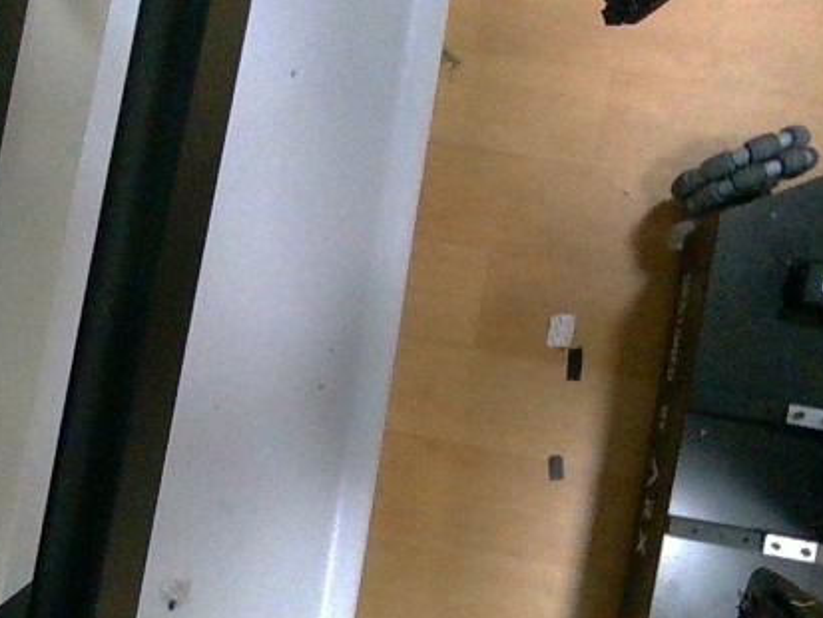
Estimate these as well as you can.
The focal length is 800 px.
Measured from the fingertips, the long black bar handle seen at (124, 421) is 4.4 cm away.
